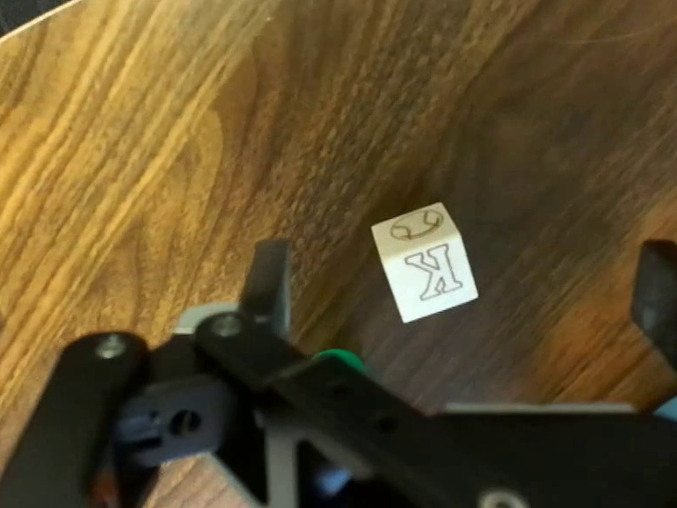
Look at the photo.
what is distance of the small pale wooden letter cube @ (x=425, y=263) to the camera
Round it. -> 24 cm
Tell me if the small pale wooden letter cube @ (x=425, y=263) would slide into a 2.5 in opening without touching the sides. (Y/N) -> Y
